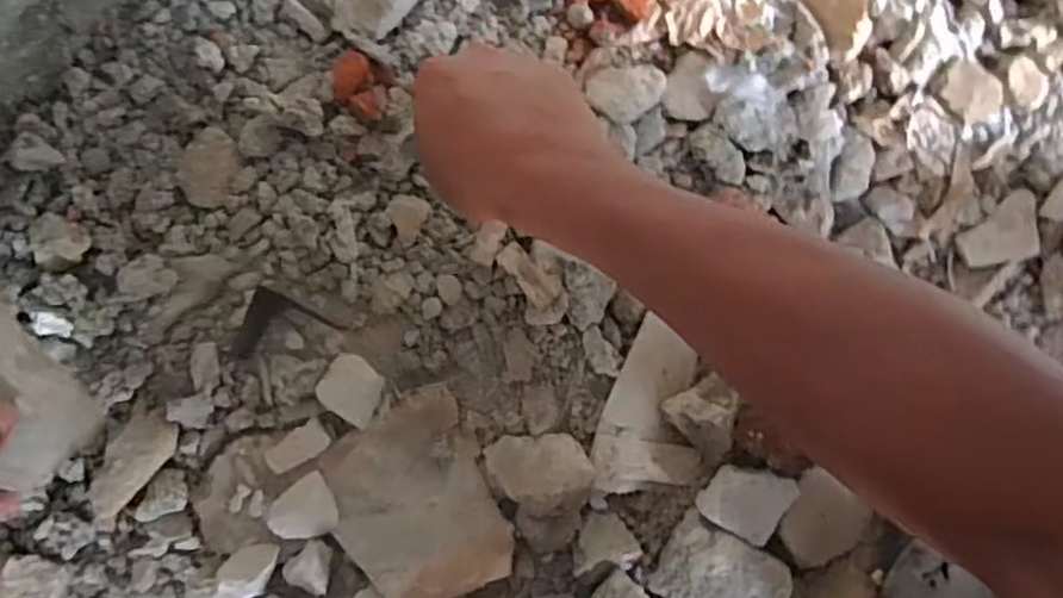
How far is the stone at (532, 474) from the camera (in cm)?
64.7
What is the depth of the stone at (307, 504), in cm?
61.8
